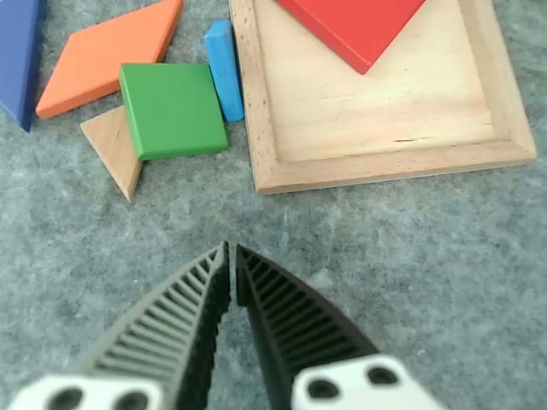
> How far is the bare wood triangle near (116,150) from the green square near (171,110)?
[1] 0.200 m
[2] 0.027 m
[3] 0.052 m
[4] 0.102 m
[2] 0.027 m
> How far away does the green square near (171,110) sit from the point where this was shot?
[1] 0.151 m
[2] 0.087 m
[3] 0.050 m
[1] 0.151 m
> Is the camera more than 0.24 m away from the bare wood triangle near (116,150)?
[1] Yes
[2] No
[2] No
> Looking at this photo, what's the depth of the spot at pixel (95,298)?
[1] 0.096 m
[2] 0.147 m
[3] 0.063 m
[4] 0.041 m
[2] 0.147 m
